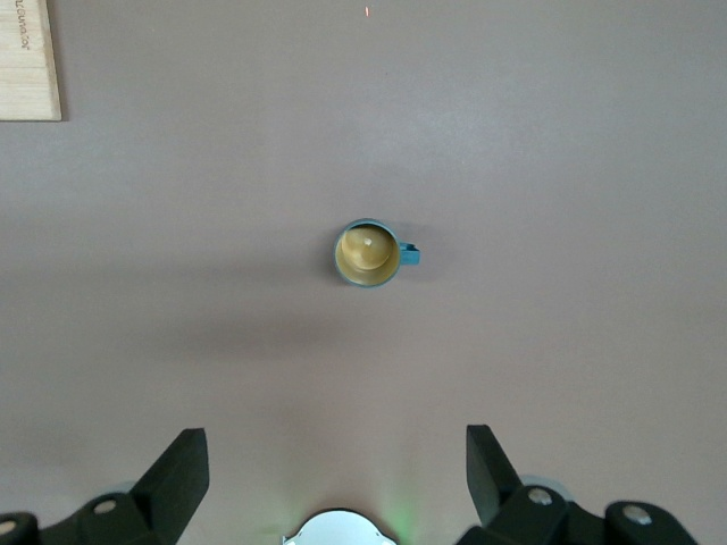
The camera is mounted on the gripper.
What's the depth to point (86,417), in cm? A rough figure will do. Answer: 68 centimetres
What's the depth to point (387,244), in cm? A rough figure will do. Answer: 60 centimetres
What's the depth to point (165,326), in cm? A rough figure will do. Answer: 65 centimetres
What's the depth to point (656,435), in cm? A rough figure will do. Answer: 67 centimetres
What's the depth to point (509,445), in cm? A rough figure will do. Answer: 68 centimetres
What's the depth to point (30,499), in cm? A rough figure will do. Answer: 71 centimetres
